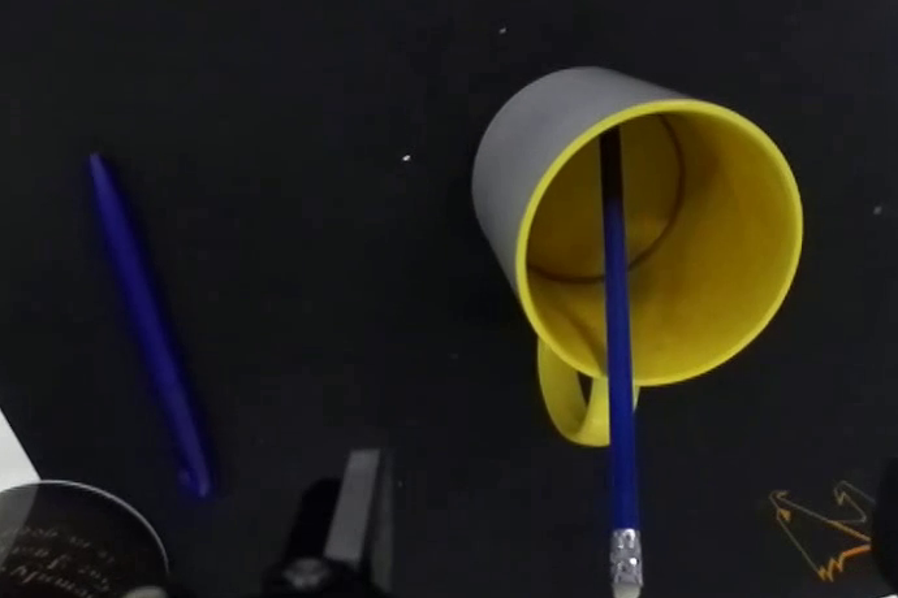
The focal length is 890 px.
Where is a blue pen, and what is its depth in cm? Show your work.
Location: (171, 385)
Edges: (96, 154), (204, 497)
Span in pixels = √((204 − 96)² + (497 − 154)²) = 360 px
True span ≈ 13.9 cm
Depth = focal length × true span / span in pixels = 890 × 13.9 / 360 = 34.4 cm
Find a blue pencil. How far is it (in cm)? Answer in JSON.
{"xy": [616, 274], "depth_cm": 27.1}
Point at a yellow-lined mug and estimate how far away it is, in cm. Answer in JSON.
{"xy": [713, 213], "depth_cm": 29.9}
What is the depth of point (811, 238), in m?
0.354
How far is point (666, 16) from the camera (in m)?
0.313
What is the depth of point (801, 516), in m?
0.409
